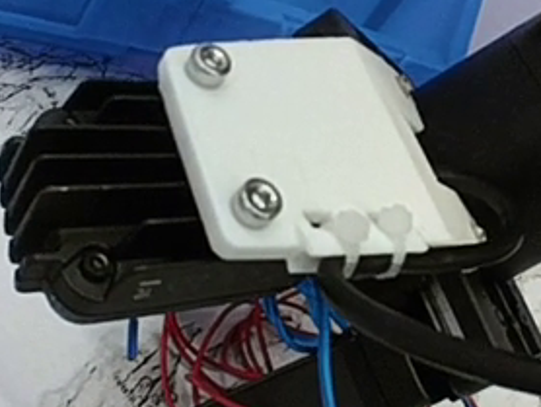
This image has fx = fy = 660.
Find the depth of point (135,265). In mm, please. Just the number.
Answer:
94
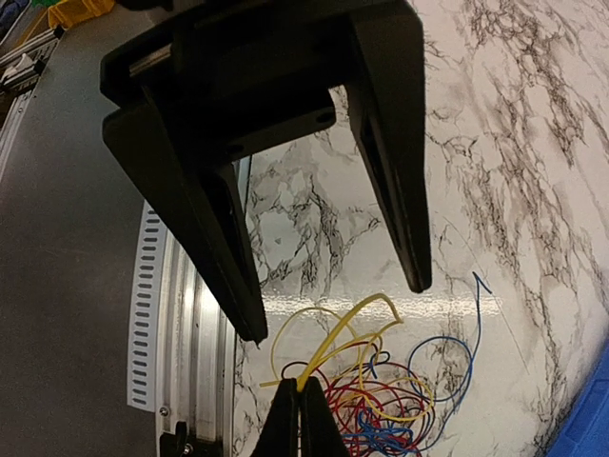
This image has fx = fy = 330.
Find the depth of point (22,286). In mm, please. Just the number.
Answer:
358
